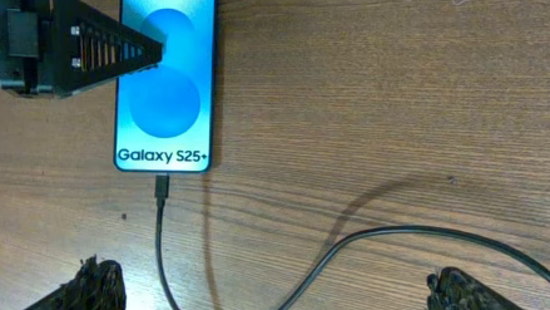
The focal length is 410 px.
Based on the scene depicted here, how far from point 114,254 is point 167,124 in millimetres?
149

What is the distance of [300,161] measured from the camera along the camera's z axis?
300mm

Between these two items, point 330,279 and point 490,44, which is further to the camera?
point 330,279

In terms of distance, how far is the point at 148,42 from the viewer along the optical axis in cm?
29.9

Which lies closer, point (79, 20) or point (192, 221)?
point (79, 20)

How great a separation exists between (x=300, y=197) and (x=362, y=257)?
60 mm

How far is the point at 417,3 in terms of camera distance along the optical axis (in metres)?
0.261

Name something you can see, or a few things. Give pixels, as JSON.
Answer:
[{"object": "cable", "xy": [158, 239]}]

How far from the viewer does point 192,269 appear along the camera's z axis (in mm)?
345

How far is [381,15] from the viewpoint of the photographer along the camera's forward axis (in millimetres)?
272

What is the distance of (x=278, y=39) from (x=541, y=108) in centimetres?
18.2

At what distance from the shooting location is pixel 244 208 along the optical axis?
32.2 centimetres

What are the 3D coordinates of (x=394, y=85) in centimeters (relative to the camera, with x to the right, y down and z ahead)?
(8.0, -4.6, 26.8)

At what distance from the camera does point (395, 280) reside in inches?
10.51

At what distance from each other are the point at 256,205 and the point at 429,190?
0.128 metres

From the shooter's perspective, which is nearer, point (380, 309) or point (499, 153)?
point (499, 153)

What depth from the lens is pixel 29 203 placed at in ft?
1.484

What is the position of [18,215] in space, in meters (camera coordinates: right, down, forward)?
(-0.287, 0.067, 0.462)
